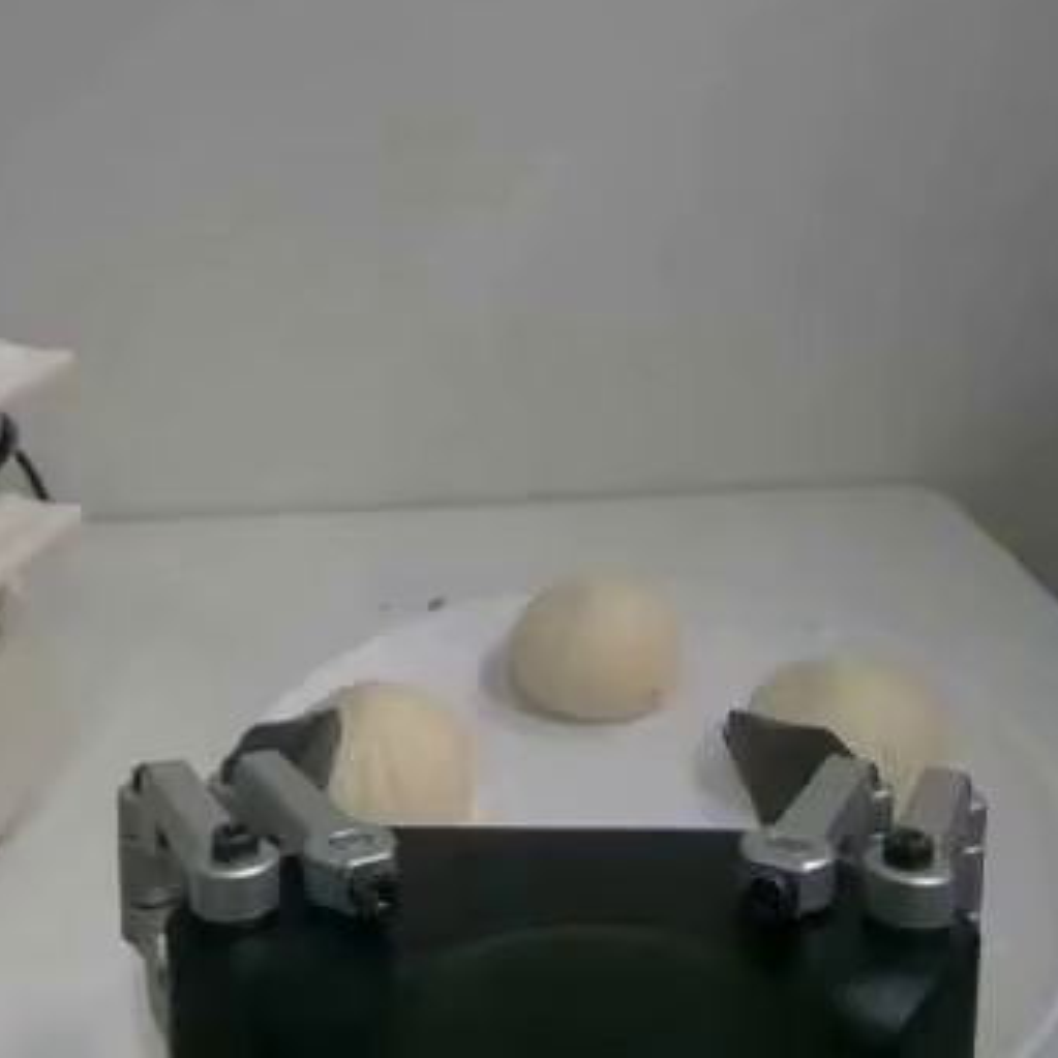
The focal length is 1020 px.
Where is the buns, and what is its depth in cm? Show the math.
Location: (594, 646)
Opposite edges: (504, 650), (677, 650)
Size in the image = 677 − 504 = 173 px
Physical size ≈ 8.1 cm
Depth = focal length × physical size / size in the image = 1020 × 8.1 / 173 = 47.8 cm
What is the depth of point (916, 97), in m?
0.623
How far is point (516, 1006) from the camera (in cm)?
12.5
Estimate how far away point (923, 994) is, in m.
0.130
